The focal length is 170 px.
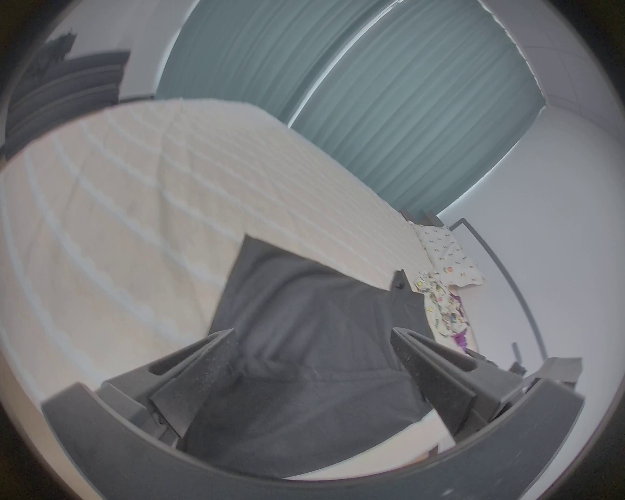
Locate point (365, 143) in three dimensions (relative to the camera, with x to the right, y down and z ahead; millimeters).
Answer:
(466, -935, 1299)

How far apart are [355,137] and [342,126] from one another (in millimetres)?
142

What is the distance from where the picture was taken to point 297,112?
1174mm

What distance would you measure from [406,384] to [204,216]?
18.33 inches

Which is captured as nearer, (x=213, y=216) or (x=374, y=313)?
(x=213, y=216)

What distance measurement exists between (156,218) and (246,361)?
0.210 meters

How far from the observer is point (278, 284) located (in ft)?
0.750

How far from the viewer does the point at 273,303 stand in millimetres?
207

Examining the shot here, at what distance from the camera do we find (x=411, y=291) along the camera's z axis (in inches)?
19.85

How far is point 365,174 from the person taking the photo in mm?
1498

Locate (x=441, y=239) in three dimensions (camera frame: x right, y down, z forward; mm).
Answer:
(1116, -93, 1241)

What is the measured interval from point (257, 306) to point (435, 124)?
1843mm

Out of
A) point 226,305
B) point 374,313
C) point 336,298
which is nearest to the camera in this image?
point 226,305

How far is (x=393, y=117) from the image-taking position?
3.619 feet

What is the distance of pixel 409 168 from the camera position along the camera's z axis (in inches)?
54.55

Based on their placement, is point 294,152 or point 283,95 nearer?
point 294,152

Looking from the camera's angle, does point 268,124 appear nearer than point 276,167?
No

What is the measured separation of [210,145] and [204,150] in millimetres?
43

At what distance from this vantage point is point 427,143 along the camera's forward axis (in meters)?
1.182

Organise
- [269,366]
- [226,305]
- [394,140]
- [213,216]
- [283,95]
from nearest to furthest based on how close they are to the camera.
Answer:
[269,366], [226,305], [213,216], [283,95], [394,140]

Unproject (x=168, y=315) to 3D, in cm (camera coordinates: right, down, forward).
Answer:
(-14.5, 6.6, 13.2)

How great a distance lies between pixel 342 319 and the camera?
262 millimetres

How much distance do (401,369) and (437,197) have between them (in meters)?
1.914
